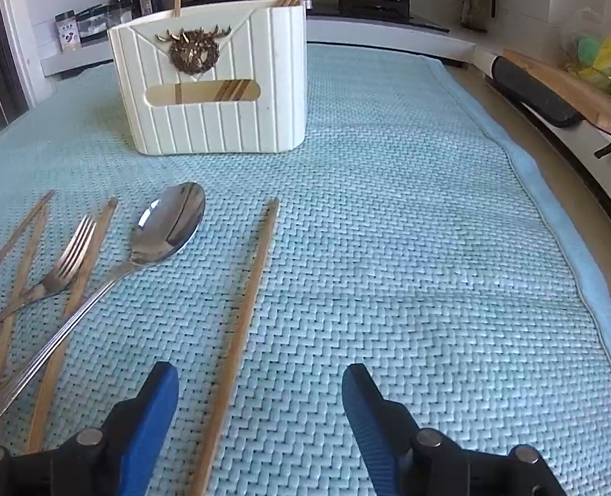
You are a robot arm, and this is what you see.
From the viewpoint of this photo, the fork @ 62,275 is 17.9 cm away.
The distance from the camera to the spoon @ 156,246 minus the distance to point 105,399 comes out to 5.9 cm.
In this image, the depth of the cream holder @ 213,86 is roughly 24.4 cm.
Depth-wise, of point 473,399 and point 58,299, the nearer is point 473,399.
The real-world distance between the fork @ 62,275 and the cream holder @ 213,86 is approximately 17.5 cm.
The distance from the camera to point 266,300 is 17.7 cm.
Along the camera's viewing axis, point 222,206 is 23.0 cm out.
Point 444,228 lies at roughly 22.5 cm from the camera.
